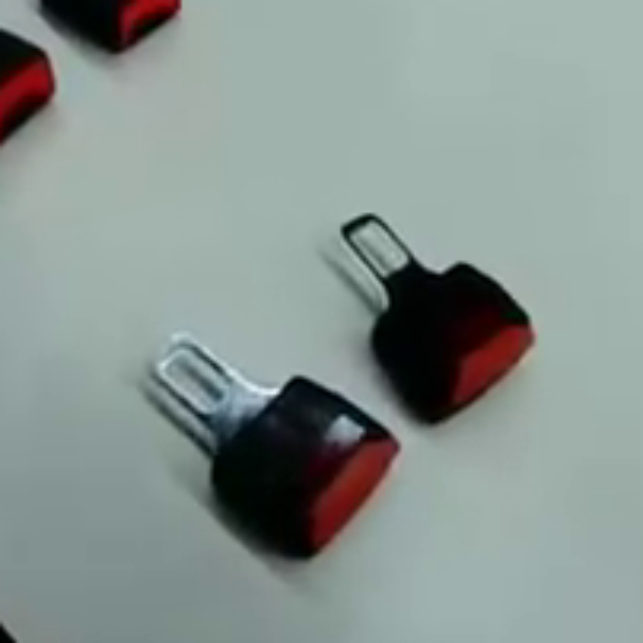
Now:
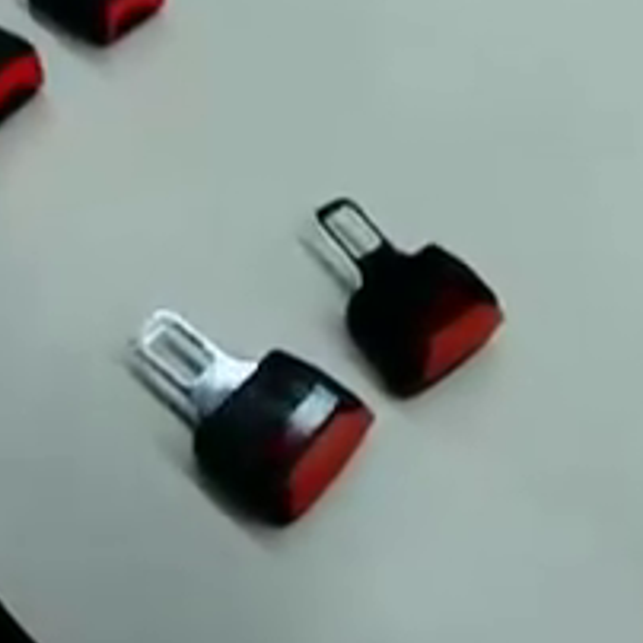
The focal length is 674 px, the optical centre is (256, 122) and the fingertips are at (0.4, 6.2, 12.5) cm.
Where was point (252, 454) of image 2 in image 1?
[272, 483]
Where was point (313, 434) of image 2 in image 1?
[337, 463]
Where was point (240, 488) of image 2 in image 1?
[259, 519]
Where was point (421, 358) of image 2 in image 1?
[450, 382]
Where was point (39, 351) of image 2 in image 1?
[50, 372]
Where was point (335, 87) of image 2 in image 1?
[357, 94]
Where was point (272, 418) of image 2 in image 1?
[294, 447]
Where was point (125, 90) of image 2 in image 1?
[139, 98]
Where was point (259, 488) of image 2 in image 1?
[280, 519]
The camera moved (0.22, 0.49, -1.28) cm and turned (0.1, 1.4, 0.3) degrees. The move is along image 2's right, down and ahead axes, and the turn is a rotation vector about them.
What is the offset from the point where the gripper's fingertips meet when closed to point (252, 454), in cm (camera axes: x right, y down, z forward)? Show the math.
Match in image 1: (272, 483)
Lens distortion: too large to triangulate
Depth ≈ 19.7 cm
Right of the camera ≈ -0.1 cm
Down from the camera ≈ 10.6 cm
Offset = (right, down, depth) - fingertips = (-0.1, 10.6, 19.7) - (0.4, 6.2, 12.5) = (-0.5, 4.4, 7.2) cm
Between the fingers? no
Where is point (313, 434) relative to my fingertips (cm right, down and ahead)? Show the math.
Match in image 1: (337, 463)
Lens distortion: too large to triangulate
Depth ≈ 20.2 cm
Right of the camera ≈ 1.9 cm
Down from the camera ≈ 10.2 cm
Offset = (right, down, depth) - fingertips = (1.9, 10.2, 20.2) - (0.4, 6.2, 12.5) = (1.5, 4.0, 7.7) cm
Between the fingers? no
